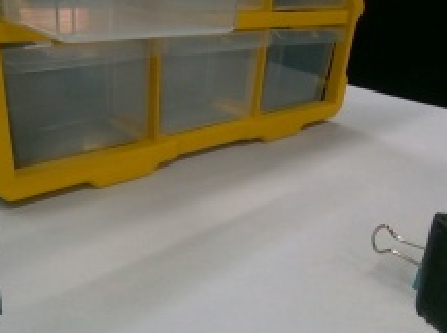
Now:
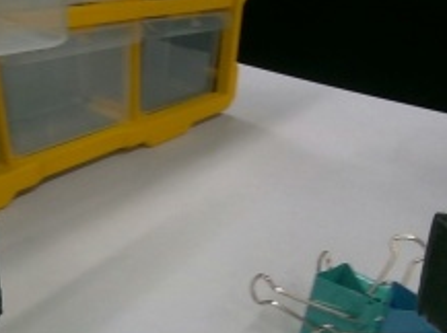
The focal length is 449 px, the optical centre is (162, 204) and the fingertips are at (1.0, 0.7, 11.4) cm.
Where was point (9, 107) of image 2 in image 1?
[160, 92]
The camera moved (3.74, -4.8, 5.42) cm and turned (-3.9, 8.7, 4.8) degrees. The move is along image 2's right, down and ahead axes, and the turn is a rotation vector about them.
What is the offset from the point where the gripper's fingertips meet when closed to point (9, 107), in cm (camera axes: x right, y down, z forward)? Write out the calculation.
In image 1: (160, 92)
Lens distortion: small
Corrected for the turn = (160, 92) rotated by (3.9, -8.7, -4.8) degrees = (80, 61)
Disparity in x = 80 - 9 = 71 px
Pixels from centre = 80 - 162 = -82 px
Depth = (focal length * move right - pixels from centre * move ahead) / disparity = (449 * 3.74 - (-82) * 5.42) / 71 = (1679.26 - (-444.44)) / 71 = 2123.7 / 71 = 29.9 cm
Right of the camera = (x - centre x) * depth / focal length = (9 - 162) * 29.9 / 449 = -10.2 cm
Down from the camera = (y - centre y) * depth / focal length = (107 - 204) * 29.9 / 449 = -6.5 cm
From the fingertips = (right, down, depth) - fingertips = (-10.2, -6.5, 29.9) - (1.0, 0.7, 11.4) = (-11.2, -7.2, 18.5) cm
Between the fingers? no
